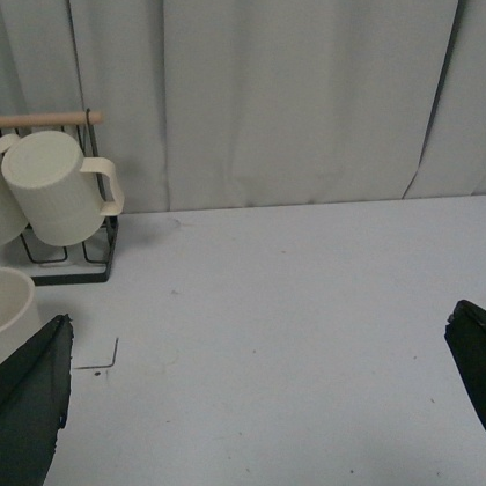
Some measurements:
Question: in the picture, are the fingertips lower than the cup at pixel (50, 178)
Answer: yes

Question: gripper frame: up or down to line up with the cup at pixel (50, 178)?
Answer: down

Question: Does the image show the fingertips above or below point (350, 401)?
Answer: above

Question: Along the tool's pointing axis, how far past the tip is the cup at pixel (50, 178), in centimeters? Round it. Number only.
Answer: 30

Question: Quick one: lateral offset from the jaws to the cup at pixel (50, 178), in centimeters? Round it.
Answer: left 15

